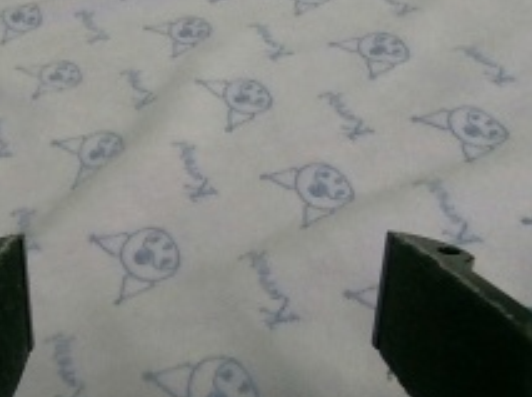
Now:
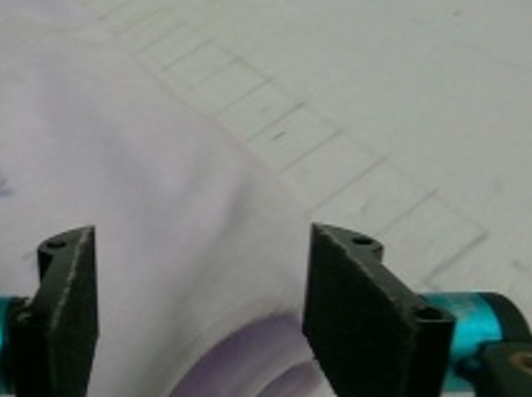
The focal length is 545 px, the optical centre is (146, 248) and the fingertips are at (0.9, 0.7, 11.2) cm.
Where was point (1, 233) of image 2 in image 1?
[74, 226]
